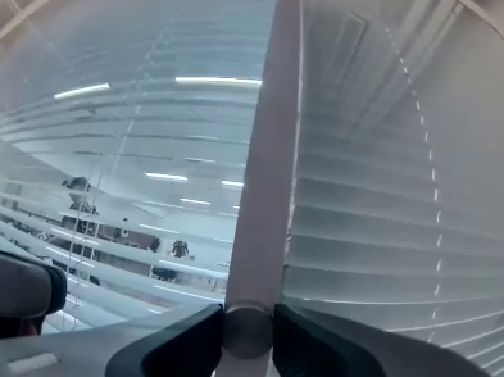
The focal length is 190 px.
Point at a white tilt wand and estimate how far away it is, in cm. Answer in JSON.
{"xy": [258, 195], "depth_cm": 11.5}
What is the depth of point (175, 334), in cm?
6.5
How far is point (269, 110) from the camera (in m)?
0.124
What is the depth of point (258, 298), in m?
0.106
